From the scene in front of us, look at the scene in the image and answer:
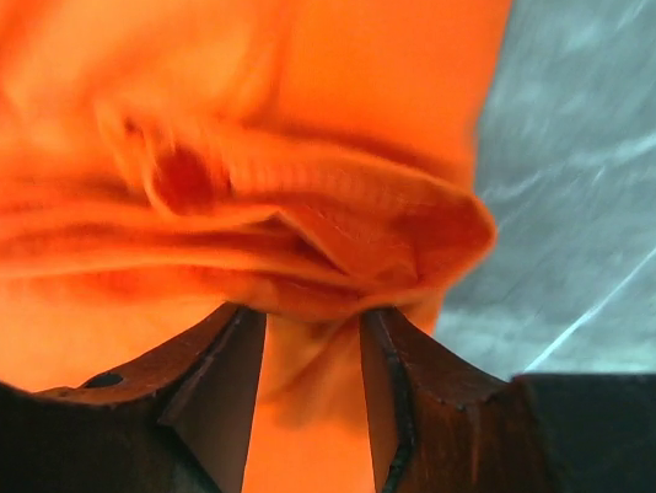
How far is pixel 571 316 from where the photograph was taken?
163mm

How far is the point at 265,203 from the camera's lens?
136mm

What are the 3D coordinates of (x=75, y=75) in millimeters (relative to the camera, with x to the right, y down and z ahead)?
(-69, -47, 130)

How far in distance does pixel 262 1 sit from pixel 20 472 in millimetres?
114

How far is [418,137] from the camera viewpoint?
0.134 m

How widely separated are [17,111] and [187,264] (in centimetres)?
6.5

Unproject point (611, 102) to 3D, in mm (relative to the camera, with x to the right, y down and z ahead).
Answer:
(77, -39, 129)

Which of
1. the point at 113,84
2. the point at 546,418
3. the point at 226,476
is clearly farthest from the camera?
the point at 113,84

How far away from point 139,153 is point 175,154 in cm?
1.0

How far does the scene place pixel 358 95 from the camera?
13.0 centimetres

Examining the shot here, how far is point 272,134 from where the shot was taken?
0.444 ft

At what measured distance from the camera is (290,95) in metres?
0.131

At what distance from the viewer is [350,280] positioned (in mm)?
141

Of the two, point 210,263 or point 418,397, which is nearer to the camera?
point 418,397

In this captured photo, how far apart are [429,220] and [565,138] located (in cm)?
4.5

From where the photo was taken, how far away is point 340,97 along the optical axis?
0.429 ft

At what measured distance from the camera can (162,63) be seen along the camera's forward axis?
13.0cm

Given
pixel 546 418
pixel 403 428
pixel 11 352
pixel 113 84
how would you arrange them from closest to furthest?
pixel 546 418 → pixel 403 428 → pixel 113 84 → pixel 11 352

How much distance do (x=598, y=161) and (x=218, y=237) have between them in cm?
11.3

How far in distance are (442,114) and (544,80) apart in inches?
1.11

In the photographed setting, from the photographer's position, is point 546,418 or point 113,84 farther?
point 113,84

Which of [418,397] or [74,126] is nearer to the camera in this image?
[418,397]

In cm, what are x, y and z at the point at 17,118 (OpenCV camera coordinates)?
(-8.9, -3.7, 13.6)
